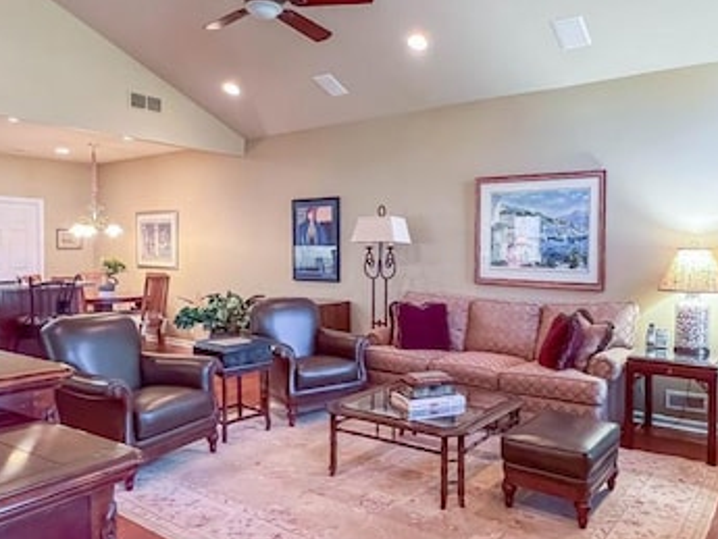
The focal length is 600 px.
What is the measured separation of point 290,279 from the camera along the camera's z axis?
23.4 feet

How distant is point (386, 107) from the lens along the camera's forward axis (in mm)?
5945

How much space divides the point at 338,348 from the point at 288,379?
2.09 ft

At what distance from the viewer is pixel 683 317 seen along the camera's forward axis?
4135 mm

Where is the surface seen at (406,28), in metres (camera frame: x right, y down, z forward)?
(0.40, -1.93, 4.72)

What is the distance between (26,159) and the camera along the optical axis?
28.5 ft

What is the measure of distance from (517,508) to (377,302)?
135 inches

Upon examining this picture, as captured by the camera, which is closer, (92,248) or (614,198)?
(614,198)

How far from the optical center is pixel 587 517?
294cm

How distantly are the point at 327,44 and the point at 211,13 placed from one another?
3.33 ft

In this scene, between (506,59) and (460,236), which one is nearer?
(506,59)

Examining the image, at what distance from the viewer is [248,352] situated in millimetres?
4595

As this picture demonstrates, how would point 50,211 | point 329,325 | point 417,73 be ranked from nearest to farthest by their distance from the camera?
point 417,73
point 329,325
point 50,211

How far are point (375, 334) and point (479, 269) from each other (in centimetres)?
113

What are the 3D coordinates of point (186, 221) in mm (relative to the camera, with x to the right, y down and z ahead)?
(-2297, -656, 8297)

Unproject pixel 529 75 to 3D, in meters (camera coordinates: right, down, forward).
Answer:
(1.45, -1.63, 4.89)

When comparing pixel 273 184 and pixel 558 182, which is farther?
pixel 273 184

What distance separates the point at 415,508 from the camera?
10.3 ft

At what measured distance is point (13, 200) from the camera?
863 cm

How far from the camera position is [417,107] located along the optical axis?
19.0 feet

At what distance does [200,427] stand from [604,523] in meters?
2.41

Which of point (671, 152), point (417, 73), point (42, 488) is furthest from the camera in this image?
point (417, 73)

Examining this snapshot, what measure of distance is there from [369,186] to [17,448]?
17.0 feet
